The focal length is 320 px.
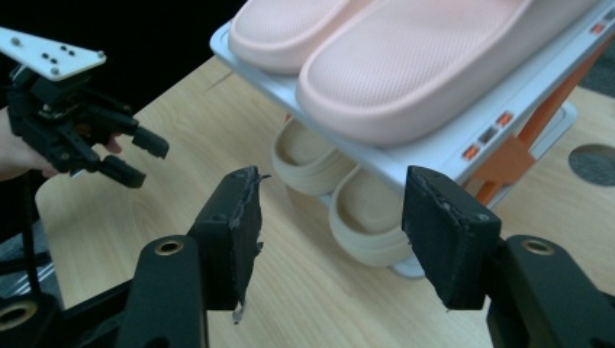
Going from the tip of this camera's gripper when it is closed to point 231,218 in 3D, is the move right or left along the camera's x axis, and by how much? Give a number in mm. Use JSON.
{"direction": "left", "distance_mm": 26}

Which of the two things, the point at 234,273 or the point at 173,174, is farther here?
the point at 173,174

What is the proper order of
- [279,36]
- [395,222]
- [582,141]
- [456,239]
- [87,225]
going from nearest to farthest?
[456,239], [279,36], [395,222], [582,141], [87,225]

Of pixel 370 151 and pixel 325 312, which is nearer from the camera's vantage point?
pixel 370 151

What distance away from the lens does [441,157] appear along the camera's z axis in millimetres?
158

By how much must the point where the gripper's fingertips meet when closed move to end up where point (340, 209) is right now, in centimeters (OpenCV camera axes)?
(2.1, 2.3, 16.9)

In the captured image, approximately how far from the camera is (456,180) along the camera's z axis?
0.500 ft

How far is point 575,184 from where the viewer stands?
0.299m

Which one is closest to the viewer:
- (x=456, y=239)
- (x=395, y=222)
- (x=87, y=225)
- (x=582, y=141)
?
(x=456, y=239)

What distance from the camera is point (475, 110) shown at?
0.167 meters

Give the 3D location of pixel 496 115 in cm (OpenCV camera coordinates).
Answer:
(9.9, -3.1, 16.3)

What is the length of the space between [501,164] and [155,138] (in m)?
0.341

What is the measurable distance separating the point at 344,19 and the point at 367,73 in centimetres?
7.1

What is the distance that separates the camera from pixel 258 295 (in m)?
0.319

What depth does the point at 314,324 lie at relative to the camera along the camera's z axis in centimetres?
29.1

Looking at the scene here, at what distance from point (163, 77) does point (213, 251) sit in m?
1.447

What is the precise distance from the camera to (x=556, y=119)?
33.0 centimetres

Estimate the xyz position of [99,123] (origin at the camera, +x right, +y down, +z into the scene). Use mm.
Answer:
(-223, -55, 338)

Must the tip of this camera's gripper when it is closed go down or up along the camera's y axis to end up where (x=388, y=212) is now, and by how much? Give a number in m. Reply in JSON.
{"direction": "down", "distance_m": 0.026}

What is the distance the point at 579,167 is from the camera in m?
0.308

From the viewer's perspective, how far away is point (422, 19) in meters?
0.176

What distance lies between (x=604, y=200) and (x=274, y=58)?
32.0 cm

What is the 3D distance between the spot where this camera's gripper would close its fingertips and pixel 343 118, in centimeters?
6.0

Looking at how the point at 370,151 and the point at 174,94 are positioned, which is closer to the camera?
the point at 370,151

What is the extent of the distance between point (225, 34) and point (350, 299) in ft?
0.884

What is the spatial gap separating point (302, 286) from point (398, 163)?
198mm

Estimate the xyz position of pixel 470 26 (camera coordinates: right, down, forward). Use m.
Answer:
(0.086, -0.077, 0.163)
